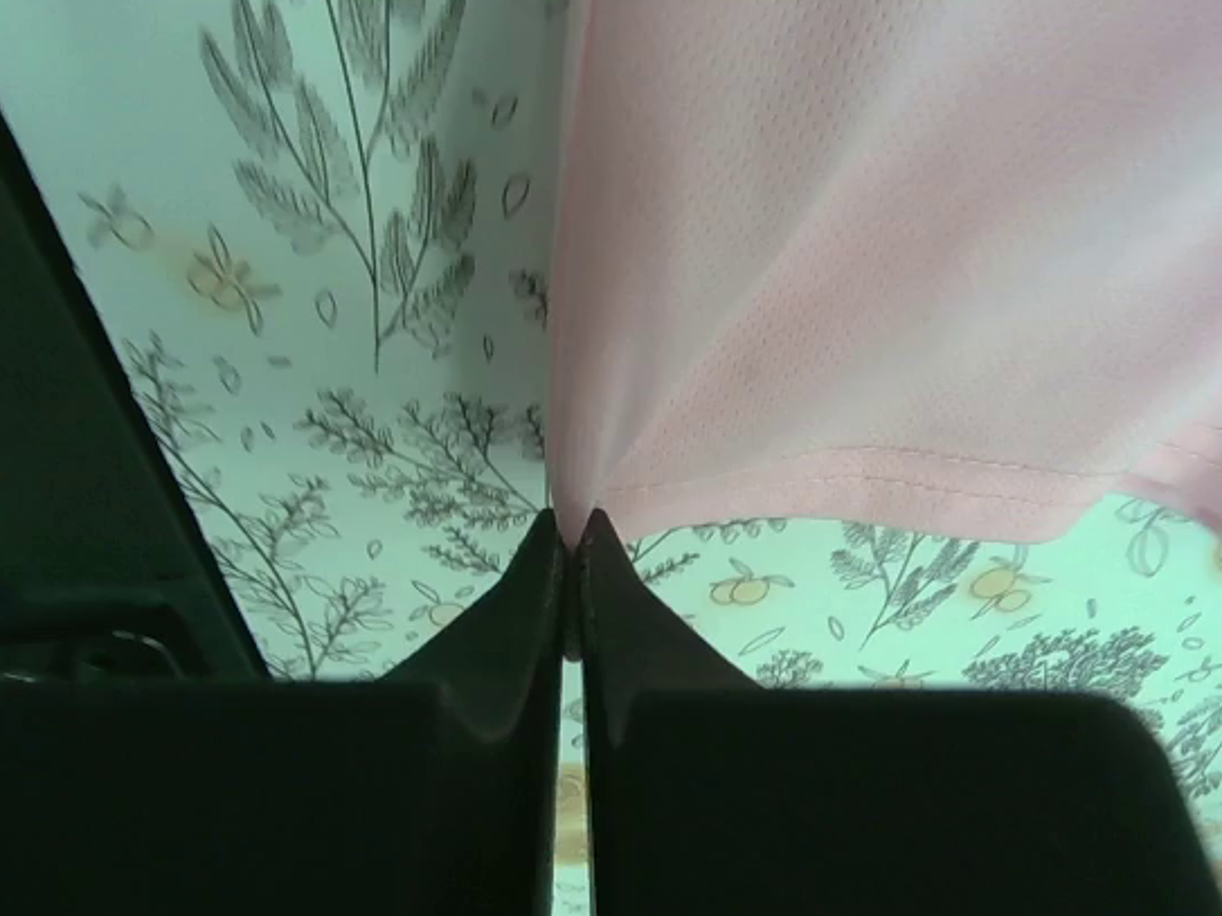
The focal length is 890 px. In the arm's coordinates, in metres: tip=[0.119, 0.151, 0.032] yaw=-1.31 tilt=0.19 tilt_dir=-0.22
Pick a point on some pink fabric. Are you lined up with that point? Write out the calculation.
Pink fabric: pixel (928, 248)
Where the gripper would land: (569, 484)
Offset right in the picture ~ 0.060 m
Offset up in the picture ~ 0.038 m
Picture right, in the arm's axes = (cos(yaw), sin(yaw)) = (cos(-1.31), sin(-1.31)) = (0.258, -0.966)
Picture up, in the arm's axes = (-sin(yaw), cos(yaw)) = (0.966, 0.258)
Move = offset right * picture right + offset up * picture up = 0.060 * (0.258, -0.966) + 0.038 * (0.966, 0.258) = (0.052, -0.048) m
Goal = tip + move = (0.119, 0.151) + (0.052, -0.048) = (0.171, 0.103) m
Length of the move = sqrt(0.052**2 + (-0.048)**2) = 0.071 m
Lined up (within 0.02 m)? 0.071 >= 0.02, so no
